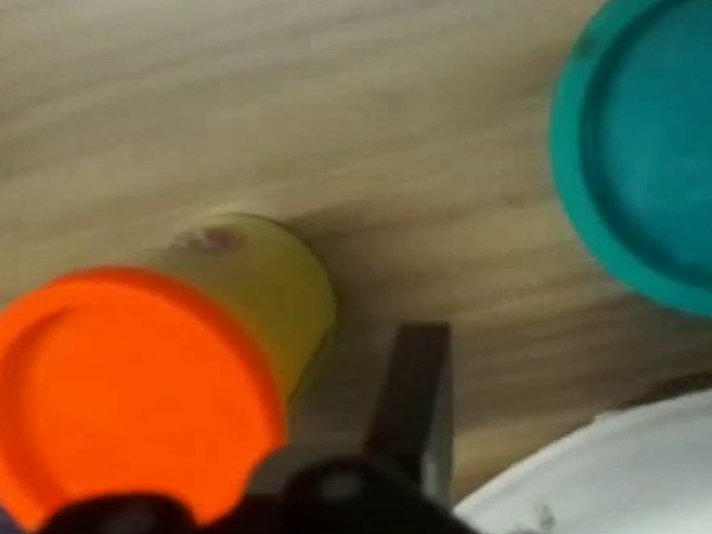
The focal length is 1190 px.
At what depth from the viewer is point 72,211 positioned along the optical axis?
25.0 centimetres

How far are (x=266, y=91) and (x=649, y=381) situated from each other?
92 millimetres

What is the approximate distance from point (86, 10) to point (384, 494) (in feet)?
0.48

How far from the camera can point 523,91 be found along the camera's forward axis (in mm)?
213

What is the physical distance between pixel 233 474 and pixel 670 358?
3.33 inches

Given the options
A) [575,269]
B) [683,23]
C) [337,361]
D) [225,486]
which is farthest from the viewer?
[337,361]

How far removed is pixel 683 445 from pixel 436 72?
0.266ft

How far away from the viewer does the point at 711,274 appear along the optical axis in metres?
0.16

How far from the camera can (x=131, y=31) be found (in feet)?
0.76

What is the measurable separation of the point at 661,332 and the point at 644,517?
0.118 feet

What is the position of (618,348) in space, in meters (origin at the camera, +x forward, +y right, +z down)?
(0.225, 0.051, 0.016)

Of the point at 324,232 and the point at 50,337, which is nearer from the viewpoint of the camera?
the point at 50,337

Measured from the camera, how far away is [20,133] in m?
0.25

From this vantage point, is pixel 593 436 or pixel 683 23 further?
pixel 593 436

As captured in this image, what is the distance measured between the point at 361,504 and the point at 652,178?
71mm

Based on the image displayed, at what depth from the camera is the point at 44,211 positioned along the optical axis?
0.25 meters

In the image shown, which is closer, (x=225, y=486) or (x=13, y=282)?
(x=225, y=486)

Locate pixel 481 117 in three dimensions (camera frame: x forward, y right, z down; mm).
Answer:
(217, 23, -28)

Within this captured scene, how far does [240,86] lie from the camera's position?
0.753 feet

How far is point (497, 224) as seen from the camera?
224mm

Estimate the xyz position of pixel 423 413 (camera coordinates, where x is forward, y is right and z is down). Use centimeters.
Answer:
(13.2, 0.8, 1.6)

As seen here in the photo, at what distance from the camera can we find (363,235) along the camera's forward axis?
0.23 metres

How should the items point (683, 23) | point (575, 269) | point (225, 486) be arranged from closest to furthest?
point (683, 23)
point (225, 486)
point (575, 269)
